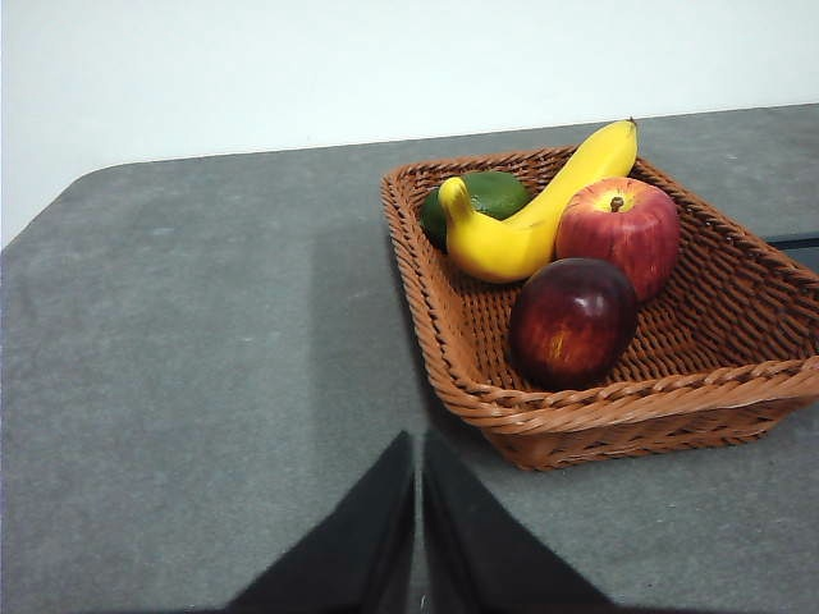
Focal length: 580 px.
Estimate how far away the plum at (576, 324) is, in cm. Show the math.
True span: about 6.0 cm
Edge pixels: (509, 319), (636, 329)
Span in pixels = sqrt((636 - 509)^2 + (329 - 319)^2) = 127 px
Distance = focal length * true span / span in pixels = 580 * 6.0 / 127 = 27.4 cm
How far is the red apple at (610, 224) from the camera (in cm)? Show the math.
True span: about 6.8 cm
Edge pixels: (569, 204), (676, 258)
Span in pixels = sqrt((676 - 569)^2 + (258 - 204)^2) = 120 px
Distance = focal length * true span / span in pixels = 580 * 6.8 / 120 = 32.9 cm
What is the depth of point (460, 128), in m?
0.709
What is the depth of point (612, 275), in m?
0.277
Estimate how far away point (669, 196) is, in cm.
36.9
